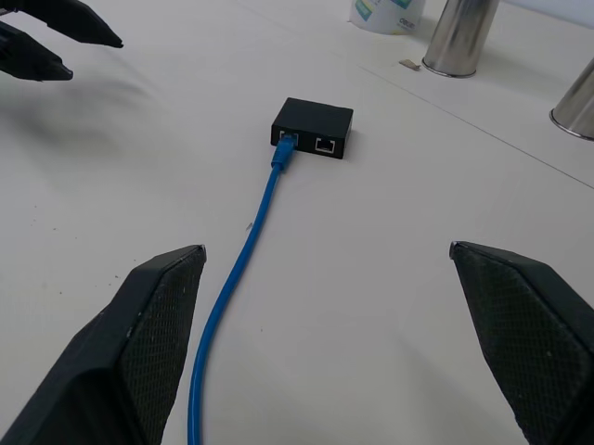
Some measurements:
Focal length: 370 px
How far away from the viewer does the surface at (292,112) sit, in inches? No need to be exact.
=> Roughly 11 inches.
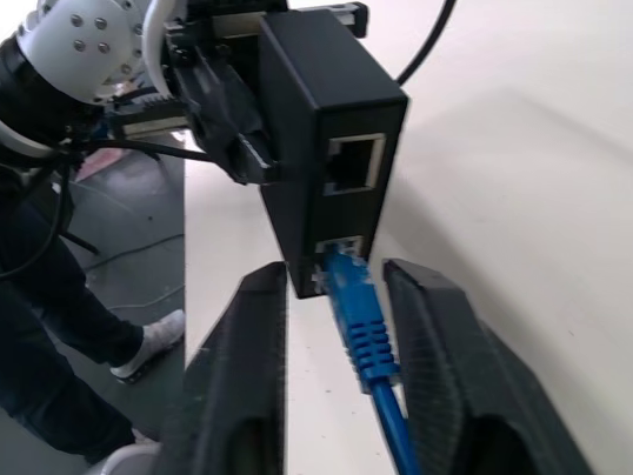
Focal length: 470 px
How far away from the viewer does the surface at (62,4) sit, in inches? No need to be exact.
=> Roughly 7 inches.
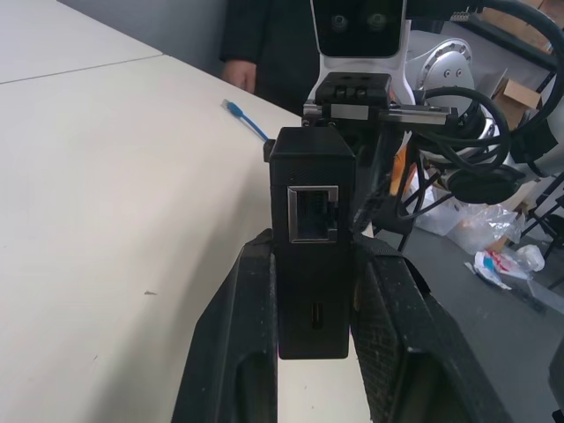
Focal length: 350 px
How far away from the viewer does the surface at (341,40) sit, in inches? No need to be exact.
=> Roughly 7 inches.
